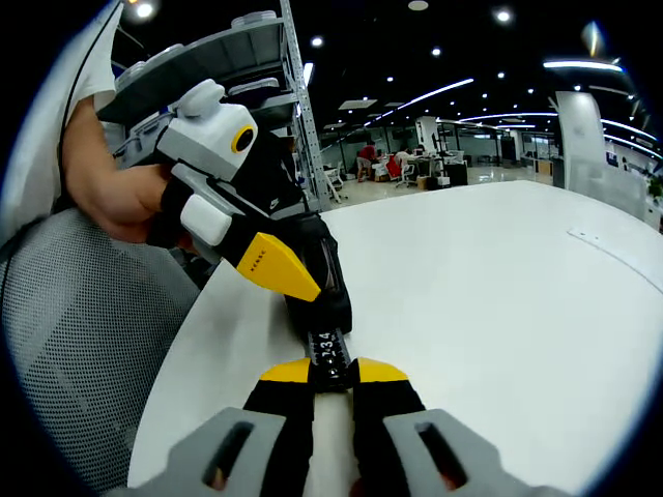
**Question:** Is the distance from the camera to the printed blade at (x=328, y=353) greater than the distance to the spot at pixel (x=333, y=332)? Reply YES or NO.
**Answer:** NO

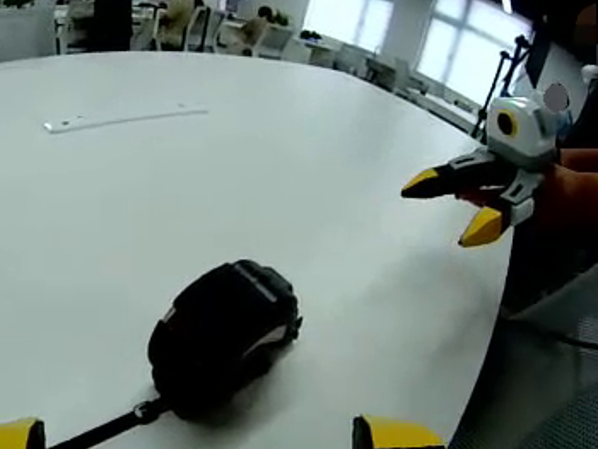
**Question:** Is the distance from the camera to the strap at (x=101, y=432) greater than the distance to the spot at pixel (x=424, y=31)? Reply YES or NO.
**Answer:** NO

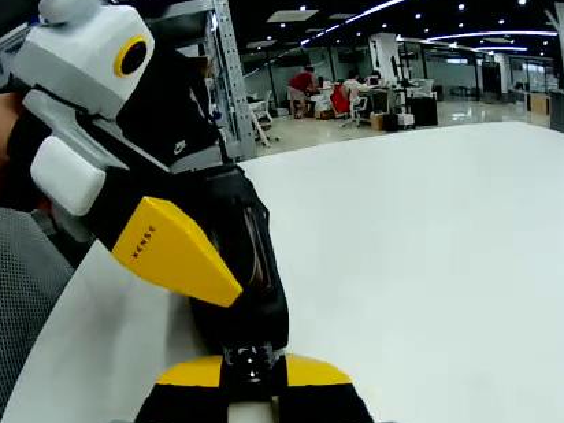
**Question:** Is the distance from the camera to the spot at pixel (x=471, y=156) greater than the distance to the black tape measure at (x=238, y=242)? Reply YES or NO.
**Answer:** YES

